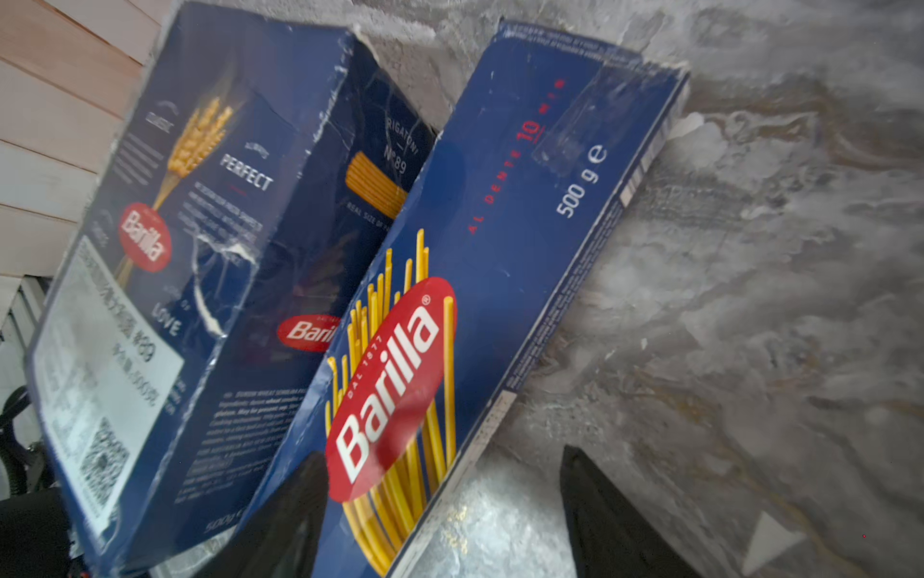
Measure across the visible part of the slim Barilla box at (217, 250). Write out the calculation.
True size ≈ 18.8 cm
Endpoints: (76, 529), (331, 28)
Size in pixels = √((331 - 76)² + (529 - 28)²) = 562 px
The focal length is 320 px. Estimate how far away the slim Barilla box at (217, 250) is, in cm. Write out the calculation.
Distance from the camera = focal length × true size / size in pixels = 320 × 18.8 / 562 = 10.7 cm
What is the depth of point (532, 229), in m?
0.102
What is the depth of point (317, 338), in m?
0.136
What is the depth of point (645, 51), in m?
0.132
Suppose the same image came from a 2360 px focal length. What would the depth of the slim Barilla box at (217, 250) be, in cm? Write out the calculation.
Distance from the camera = focal length × true size / size in pixels = 2360 × 18.8 / 562 = 78.9 cm
